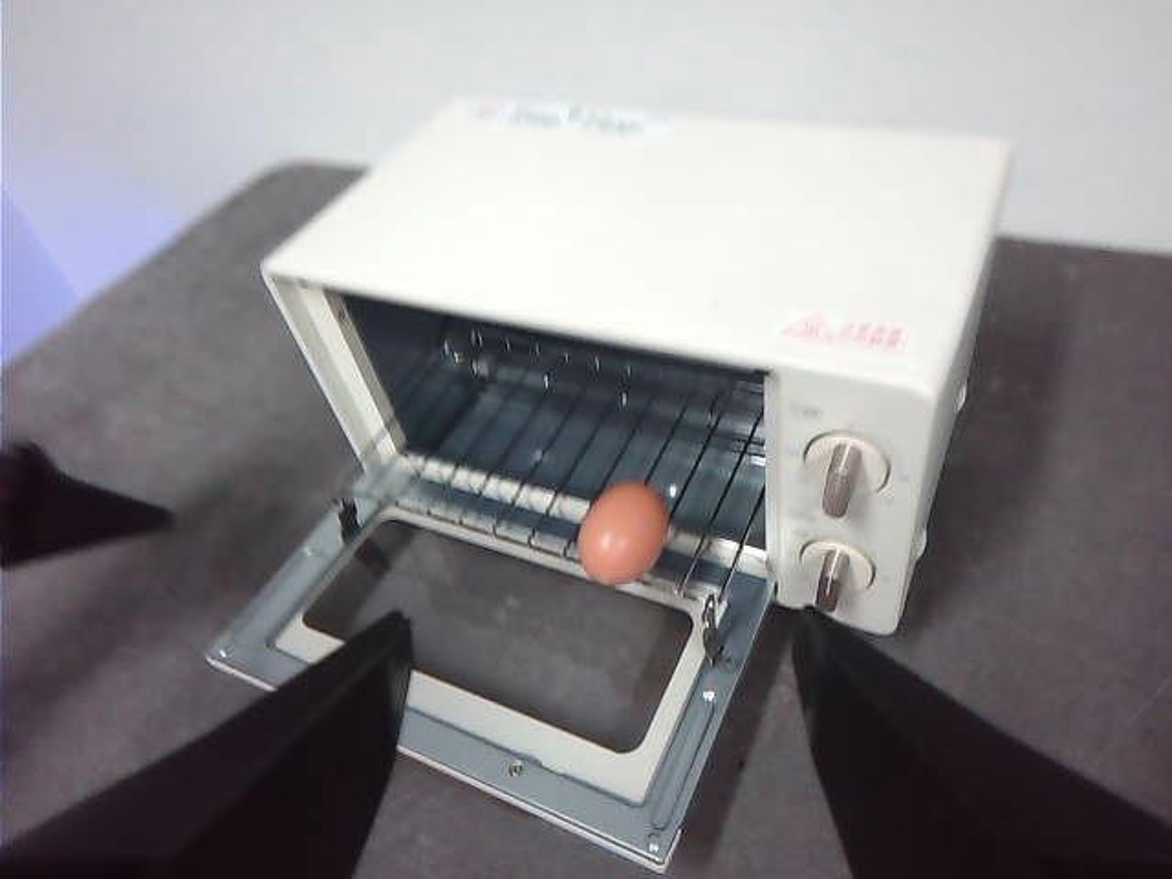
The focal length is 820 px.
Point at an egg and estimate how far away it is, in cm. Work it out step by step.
Position in the image: (625, 526)
Edge pixels: (599, 581), (646, 486)
Size in pixels = √((646 − 599)² + (581 − 486)²) = 106 px
Real size ≈ 5.8 cm
Distance from the camera = focal length × real size ÷ size in pixels = 820 × 5.8 ÷ 106 = 44.9 cm
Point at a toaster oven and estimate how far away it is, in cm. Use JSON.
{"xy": [563, 303], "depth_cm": 39.3}
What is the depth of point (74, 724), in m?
0.500
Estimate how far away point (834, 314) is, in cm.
36.0
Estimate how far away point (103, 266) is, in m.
1.294
